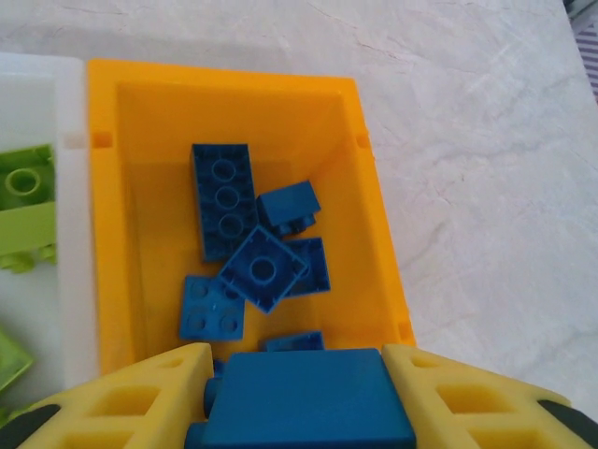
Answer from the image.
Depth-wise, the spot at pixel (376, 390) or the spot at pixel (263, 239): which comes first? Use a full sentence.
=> Between the spot at pixel (376, 390) and the spot at pixel (263, 239), the one more in the foreground is the spot at pixel (376, 390).
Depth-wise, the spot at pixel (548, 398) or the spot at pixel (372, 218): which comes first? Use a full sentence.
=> Between the spot at pixel (548, 398) and the spot at pixel (372, 218), the one more in the foreground is the spot at pixel (548, 398).
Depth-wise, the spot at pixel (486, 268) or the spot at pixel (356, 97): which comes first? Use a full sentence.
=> Between the spot at pixel (486, 268) and the spot at pixel (356, 97), the one more in the foreground is the spot at pixel (356, 97).
